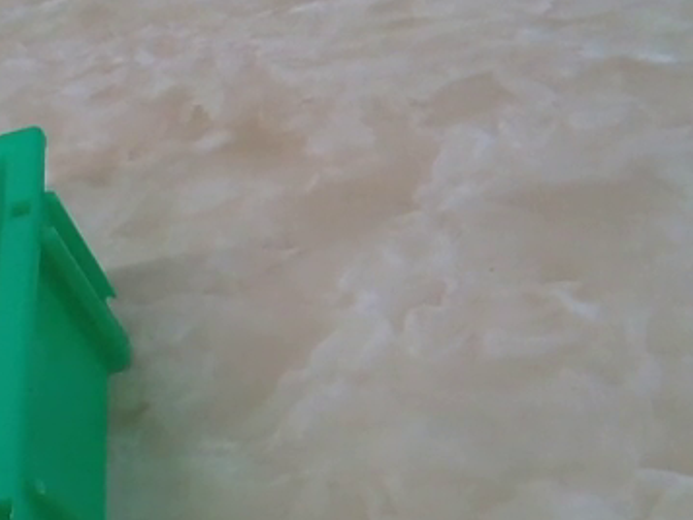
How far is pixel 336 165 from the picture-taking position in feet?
1.00

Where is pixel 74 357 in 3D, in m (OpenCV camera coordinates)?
(-0.081, 0.029, 0.218)

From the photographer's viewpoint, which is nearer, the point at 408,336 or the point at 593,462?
the point at 593,462

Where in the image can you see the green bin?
(43, 357)

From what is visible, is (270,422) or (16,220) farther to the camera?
(270,422)

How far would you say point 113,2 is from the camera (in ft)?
1.35

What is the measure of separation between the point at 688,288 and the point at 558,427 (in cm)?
6.3

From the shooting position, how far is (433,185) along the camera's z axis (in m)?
0.29

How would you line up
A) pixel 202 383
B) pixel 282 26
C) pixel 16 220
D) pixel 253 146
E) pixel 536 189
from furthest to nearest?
1. pixel 282 26
2. pixel 253 146
3. pixel 536 189
4. pixel 202 383
5. pixel 16 220

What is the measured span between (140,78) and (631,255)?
23.2 centimetres

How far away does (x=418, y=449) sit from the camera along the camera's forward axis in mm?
224

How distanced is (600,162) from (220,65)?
174 millimetres

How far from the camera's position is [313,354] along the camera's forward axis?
0.819 feet

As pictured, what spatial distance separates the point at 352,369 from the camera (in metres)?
0.24

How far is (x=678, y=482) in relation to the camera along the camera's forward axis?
0.683 feet

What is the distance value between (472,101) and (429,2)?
72 millimetres

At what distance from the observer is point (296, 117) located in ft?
1.07

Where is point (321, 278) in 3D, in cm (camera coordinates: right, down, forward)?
(-0.9, 0.7, 26.9)
